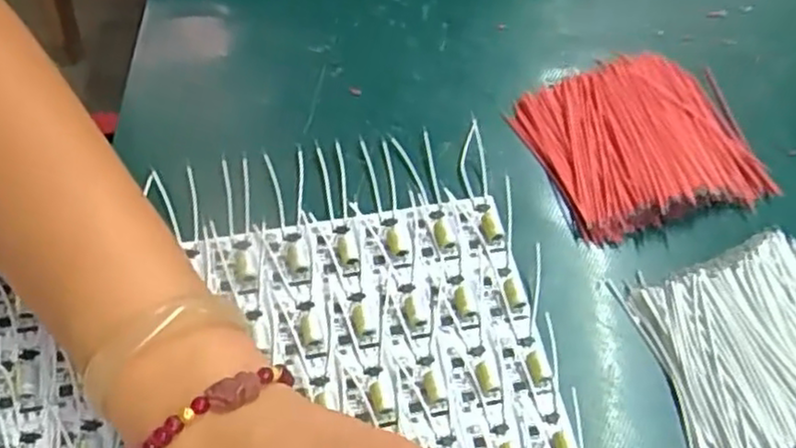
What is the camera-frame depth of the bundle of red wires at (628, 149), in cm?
34.6
